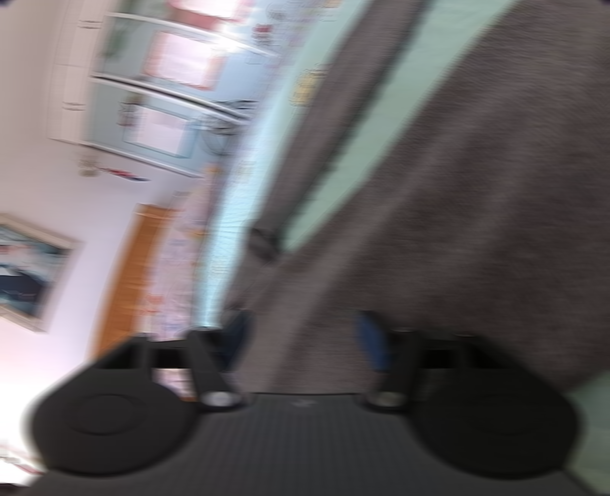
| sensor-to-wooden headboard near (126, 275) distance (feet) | 5.0 |
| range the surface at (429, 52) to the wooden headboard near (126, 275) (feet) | 6.1 |
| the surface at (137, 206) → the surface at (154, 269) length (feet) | 3.7 |
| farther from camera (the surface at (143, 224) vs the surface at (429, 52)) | surface at (143, 224) |
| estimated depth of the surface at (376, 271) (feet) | 0.6 |
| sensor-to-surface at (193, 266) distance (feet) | 3.8 |
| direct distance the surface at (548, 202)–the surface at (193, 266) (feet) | 4.1 |
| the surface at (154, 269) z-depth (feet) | 4.2 |
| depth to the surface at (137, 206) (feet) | 6.8 |
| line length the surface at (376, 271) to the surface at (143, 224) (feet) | 6.8 |
